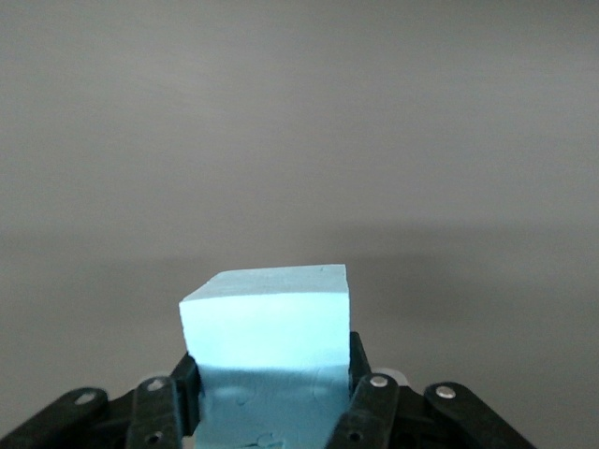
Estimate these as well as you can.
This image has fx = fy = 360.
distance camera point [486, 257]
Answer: 37.5 cm
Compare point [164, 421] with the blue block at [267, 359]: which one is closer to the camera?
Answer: point [164, 421]
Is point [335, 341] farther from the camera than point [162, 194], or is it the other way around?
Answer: point [162, 194]
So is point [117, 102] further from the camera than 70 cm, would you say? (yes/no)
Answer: no
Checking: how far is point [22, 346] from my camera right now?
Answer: 40.2 cm
